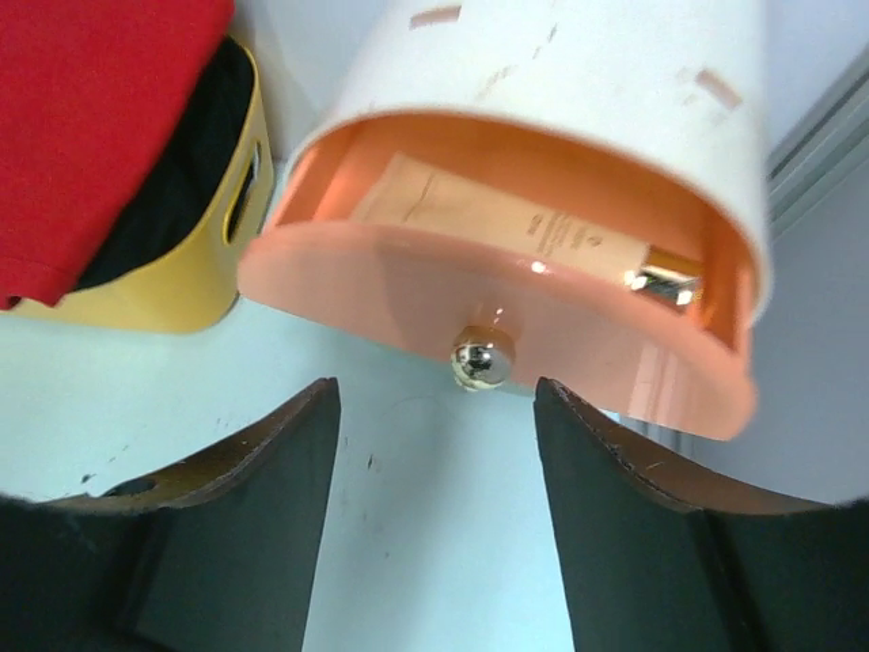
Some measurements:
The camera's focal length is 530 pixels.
| the yellow basket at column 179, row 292 separation from fingertips (centimeters) | 25.3 |
| required lateral move for the red cloth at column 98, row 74 | left |
| the red cloth depth along approach from the gripper tips (centimeters) | 20.6 |
